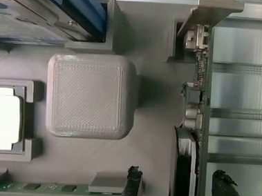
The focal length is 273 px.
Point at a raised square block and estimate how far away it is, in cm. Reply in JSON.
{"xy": [89, 96], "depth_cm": 9.0}
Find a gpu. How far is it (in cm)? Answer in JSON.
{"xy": [188, 154], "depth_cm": 15.6}
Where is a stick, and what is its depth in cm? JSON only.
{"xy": [34, 187], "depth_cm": 21.4}
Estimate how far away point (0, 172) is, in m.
0.22
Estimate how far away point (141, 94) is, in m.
0.23
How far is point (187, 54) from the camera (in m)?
0.21
